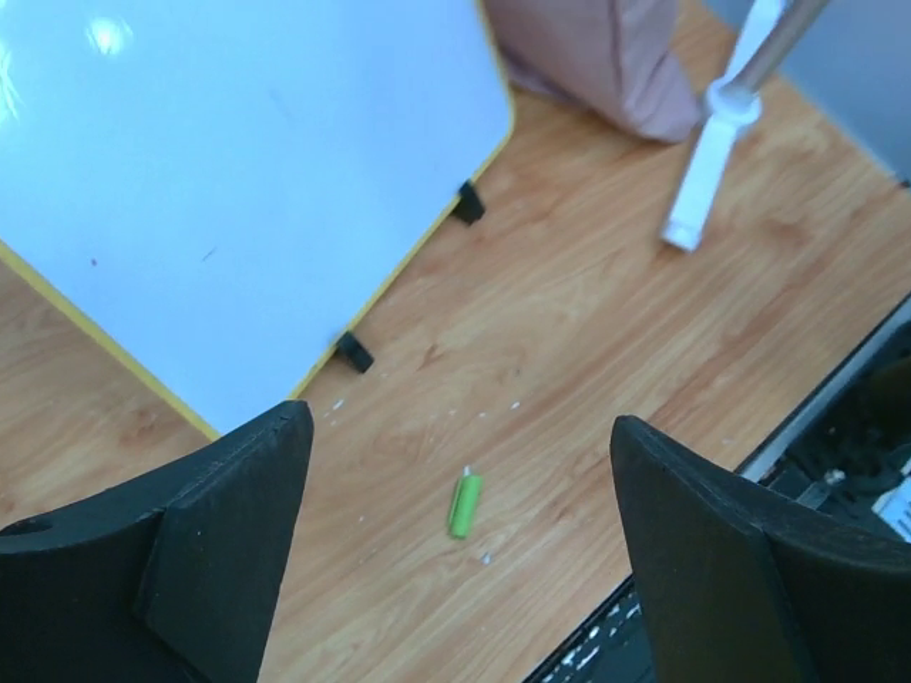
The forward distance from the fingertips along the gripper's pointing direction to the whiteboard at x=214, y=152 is 19.6 cm.
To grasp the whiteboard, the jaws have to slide left.
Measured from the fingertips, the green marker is 26.5 cm away.
